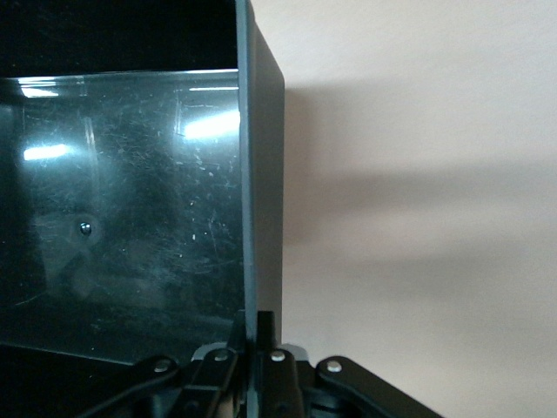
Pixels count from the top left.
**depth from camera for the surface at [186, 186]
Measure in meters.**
0.228m.

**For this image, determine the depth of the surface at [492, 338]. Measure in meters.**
0.279m.

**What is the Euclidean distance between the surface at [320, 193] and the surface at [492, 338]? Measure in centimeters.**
18.9cm.

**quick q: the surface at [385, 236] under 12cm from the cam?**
No.

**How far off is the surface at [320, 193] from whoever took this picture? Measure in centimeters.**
27.1cm.

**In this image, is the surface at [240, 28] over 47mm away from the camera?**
Yes.

